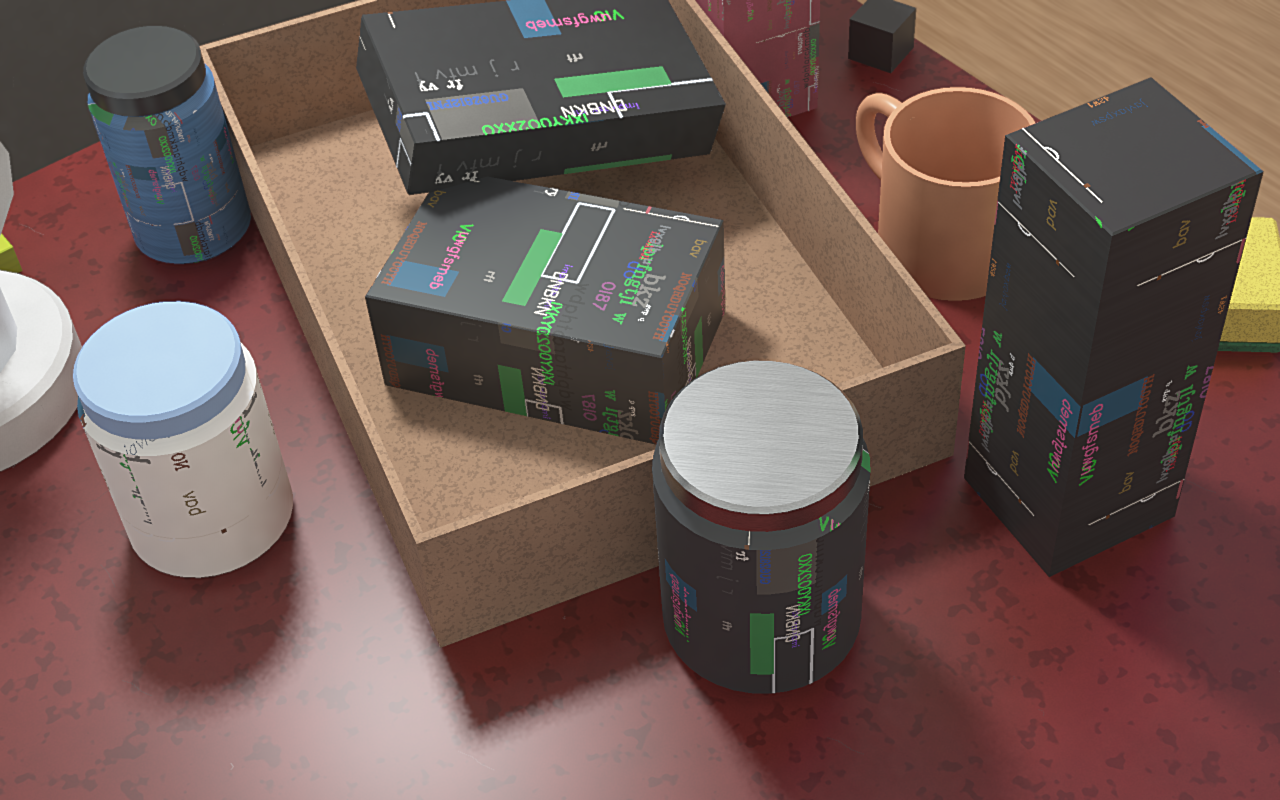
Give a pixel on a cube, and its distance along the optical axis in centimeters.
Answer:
(882, 34), 106.5 centimeters

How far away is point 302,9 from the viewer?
1.55m

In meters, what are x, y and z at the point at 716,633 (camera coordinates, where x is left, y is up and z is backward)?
(-0.032, -0.097, -0.766)

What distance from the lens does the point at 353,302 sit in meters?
0.97

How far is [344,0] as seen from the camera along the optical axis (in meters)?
1.58

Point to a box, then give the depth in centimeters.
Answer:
(1103, 318), 71.1 centimeters

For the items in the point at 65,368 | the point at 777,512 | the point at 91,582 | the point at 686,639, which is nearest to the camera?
the point at 777,512

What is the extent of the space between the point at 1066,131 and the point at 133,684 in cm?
46.4

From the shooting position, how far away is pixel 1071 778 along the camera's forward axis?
2.497 feet

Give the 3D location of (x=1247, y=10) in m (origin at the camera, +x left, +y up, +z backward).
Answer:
(-0.719, 0.461, -2.185)

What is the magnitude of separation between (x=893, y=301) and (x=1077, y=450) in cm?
14.3

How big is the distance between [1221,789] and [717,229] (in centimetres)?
34.6

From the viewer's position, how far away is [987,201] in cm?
90.4

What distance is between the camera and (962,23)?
2197 mm

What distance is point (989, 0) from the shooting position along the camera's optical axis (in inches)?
87.59

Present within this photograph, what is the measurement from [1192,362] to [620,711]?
0.28m

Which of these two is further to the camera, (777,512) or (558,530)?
(558,530)

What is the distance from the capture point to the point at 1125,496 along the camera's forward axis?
81.4cm

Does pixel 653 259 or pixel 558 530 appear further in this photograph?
pixel 653 259
